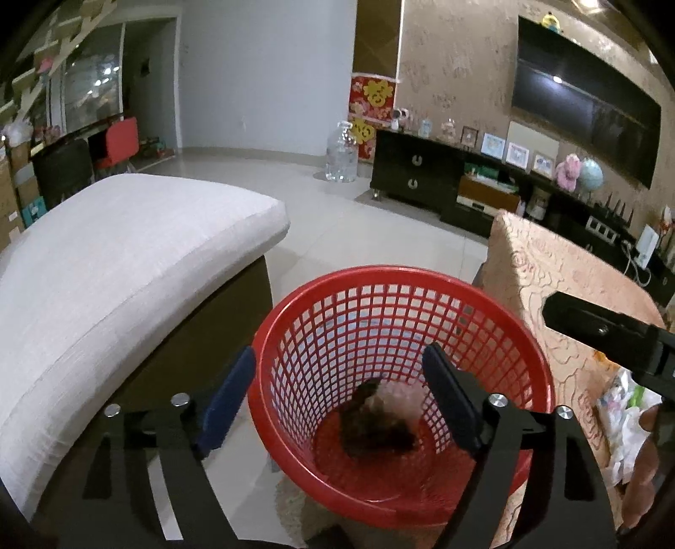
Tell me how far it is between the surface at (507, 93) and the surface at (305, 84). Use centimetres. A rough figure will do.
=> 151 cm
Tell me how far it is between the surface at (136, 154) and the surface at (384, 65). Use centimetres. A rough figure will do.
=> 358 cm
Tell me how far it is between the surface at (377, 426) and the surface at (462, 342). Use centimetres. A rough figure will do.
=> 12 cm
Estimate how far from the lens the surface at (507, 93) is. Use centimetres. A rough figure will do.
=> 106 cm
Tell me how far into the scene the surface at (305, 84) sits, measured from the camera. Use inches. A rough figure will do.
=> 65 in
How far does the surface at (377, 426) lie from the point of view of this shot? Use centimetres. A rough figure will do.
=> 24 cm
